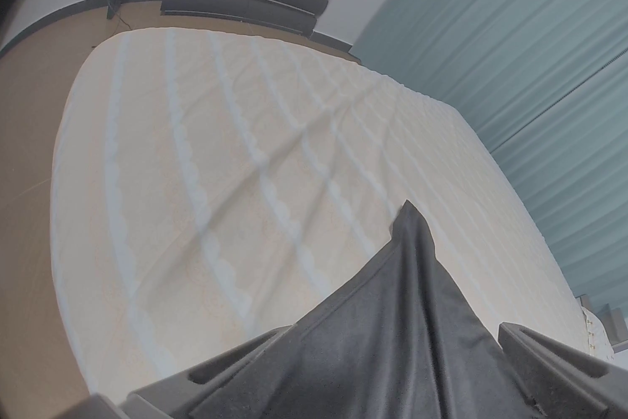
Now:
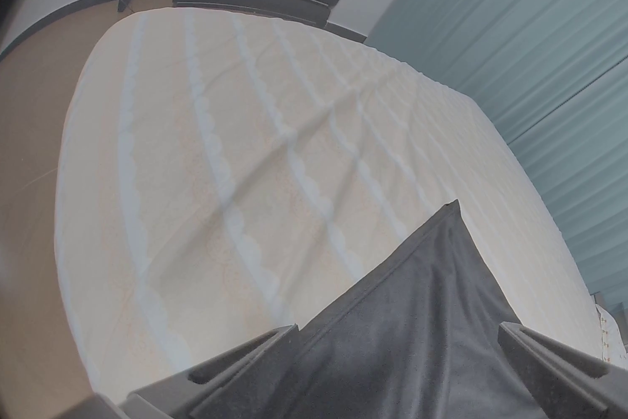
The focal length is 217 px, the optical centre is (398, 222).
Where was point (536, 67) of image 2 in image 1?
[519, 76]
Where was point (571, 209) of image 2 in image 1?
[556, 214]
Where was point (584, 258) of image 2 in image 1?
[569, 262]
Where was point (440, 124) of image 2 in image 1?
[417, 138]
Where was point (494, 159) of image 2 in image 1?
[474, 169]
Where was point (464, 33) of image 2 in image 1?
[448, 43]
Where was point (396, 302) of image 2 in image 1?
[362, 317]
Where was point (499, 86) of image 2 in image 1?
[483, 94]
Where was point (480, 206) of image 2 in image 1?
[455, 219]
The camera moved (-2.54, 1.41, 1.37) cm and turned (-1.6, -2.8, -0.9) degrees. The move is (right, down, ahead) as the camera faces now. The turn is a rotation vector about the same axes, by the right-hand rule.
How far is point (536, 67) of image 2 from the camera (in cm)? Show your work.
Same point in image 1: (519, 76)
Lens distortion: too large to triangulate
Depth by eye ≈ 105.0 cm
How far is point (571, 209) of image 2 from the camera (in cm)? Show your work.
Same point in image 1: (556, 214)
Lens distortion: too large to triangulate
Depth by eye ≈ 121.0 cm
